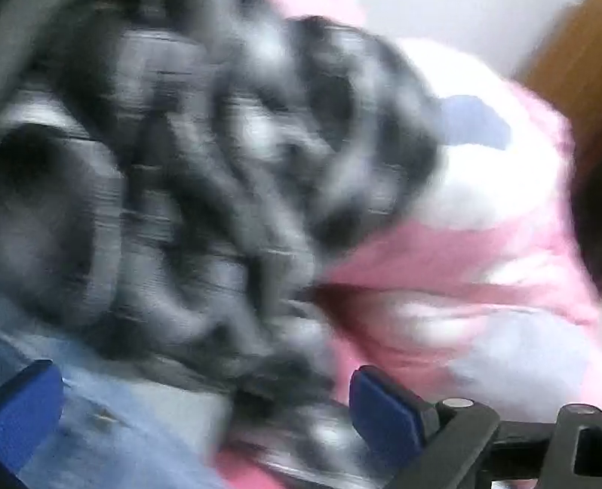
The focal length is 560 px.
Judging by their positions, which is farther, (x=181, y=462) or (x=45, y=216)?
(x=181, y=462)

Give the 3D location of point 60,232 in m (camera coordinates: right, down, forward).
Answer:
(-0.068, -0.004, 0.150)

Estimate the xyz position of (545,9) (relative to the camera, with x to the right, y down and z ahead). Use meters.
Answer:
(1.219, -1.107, 2.395)

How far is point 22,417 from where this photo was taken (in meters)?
0.10

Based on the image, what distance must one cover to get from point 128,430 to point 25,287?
0.06 m

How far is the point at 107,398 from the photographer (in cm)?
16.6

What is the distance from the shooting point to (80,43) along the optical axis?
0.13 meters

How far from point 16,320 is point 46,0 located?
0.10 metres

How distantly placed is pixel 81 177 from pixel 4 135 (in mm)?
24

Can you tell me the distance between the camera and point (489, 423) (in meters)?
0.10

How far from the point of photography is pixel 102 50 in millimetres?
133

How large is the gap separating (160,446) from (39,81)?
0.386ft

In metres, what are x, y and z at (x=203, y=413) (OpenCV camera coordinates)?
(-0.038, 0.068, 0.219)

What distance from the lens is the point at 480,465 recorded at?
8.9 centimetres

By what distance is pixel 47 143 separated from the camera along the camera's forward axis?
0.451 feet

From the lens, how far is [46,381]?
11.8 centimetres

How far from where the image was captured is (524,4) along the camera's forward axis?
2.38 meters

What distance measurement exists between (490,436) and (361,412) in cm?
4.7

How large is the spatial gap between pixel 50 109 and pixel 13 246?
43 mm
